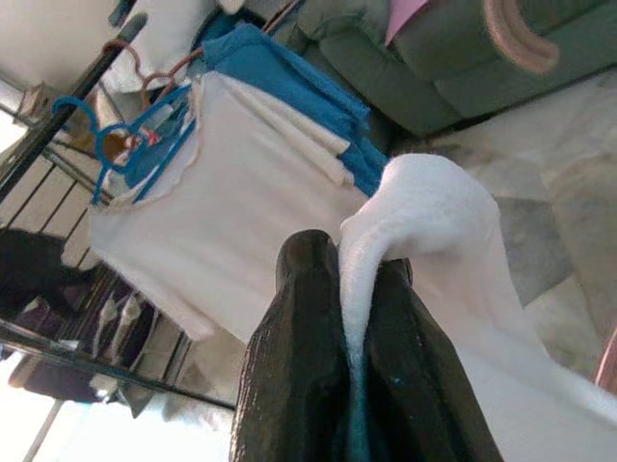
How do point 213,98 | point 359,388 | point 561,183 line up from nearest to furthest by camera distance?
point 359,388 < point 213,98 < point 561,183

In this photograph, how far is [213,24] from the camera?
1.225m

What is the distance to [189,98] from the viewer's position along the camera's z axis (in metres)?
0.619

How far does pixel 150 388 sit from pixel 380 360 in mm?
1106

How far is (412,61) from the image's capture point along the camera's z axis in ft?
3.077

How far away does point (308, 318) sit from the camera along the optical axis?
62mm

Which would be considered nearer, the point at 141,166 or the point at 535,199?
the point at 141,166

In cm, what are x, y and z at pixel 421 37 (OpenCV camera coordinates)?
(25.1, -44.0, 87.1)

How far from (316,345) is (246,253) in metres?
0.700

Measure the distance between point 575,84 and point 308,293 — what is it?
1.168 m

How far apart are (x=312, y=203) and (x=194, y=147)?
0.241 meters

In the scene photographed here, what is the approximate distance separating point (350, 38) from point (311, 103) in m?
0.410

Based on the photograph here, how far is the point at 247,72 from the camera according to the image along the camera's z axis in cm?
65.5

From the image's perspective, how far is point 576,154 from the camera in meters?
0.872

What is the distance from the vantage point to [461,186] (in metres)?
0.084

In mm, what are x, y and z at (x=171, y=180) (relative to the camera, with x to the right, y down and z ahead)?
(-244, -87, 670)

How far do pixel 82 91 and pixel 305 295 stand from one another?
0.705m

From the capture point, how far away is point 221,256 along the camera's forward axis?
28.91 inches

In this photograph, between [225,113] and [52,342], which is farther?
[52,342]

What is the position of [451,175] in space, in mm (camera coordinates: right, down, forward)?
(31, -12, 84)

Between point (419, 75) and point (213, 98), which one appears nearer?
point (213, 98)

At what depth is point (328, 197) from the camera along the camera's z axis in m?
0.755

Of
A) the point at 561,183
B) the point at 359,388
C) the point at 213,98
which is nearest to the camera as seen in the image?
the point at 359,388
